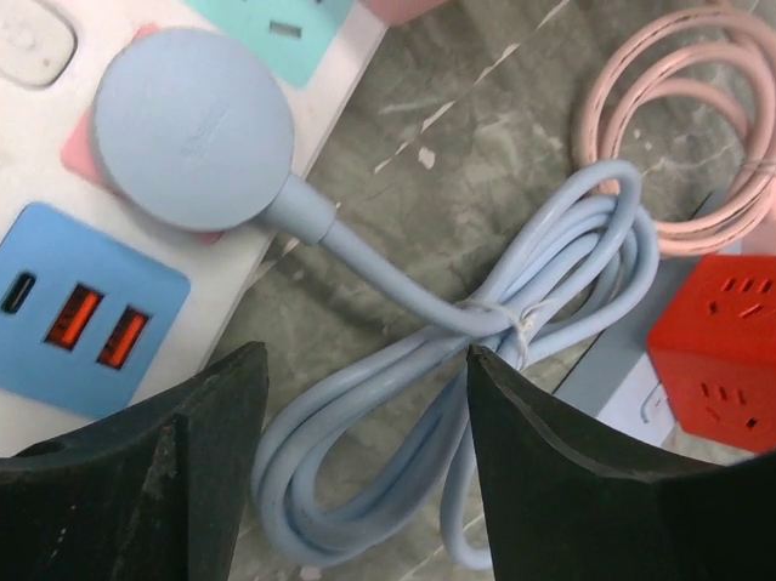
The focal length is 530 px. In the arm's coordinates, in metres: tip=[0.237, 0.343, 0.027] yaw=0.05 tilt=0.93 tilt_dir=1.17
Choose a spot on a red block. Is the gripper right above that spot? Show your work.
Red block: pixel (770, 326)
Where the gripper would land: (333, 343)
Error right in the image ≈ 0.140 m
Error up in the image ≈ 0.002 m
Image right, in the arm's axes = (cos(yaw), sin(yaw)) = (cos(0.05), sin(0.05)) = (0.999, 0.050)
Image up, in the arm's axes = (-sin(yaw), cos(yaw)) = (-0.050, 0.999)
Move = error right * image right + error up * image up = 0.140 * (0.999, 0.050) + 0.002 * (-0.050, 0.999) = (0.140, 0.009) m
New position = tip + move = (0.237, 0.343) + (0.140, 0.009) = (0.377, 0.352) m
Distance to move = sqrt(0.140^2 + 0.009^2) = 0.140 m
Lined up (within 0.02 m)? 0.140 >= 0.02, so no
